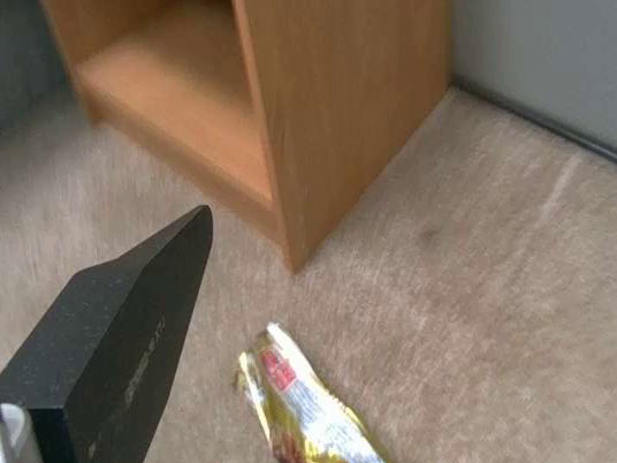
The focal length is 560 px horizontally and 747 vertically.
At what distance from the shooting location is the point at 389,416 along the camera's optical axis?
0.517 m

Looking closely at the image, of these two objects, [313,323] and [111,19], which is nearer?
[313,323]

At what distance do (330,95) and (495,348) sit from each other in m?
0.260

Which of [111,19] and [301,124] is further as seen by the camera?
[111,19]

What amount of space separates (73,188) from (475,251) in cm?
53.6

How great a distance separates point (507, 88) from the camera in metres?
0.716

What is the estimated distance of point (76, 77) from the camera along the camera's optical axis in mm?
829

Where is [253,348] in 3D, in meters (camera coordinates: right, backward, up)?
(-0.052, -0.572, -0.086)

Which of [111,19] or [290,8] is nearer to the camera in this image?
[290,8]

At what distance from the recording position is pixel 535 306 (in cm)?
55.2

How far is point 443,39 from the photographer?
0.735 m

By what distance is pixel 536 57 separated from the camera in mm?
655

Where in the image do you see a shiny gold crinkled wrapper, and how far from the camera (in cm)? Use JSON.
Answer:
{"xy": [329, 437], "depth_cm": 49.9}

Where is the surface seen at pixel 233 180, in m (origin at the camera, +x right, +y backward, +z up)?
(-0.081, -0.643, 0.044)

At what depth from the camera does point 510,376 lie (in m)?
0.513

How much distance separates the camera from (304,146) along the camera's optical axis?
59.0cm

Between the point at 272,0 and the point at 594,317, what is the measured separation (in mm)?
386

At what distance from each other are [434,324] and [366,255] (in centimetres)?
10.7
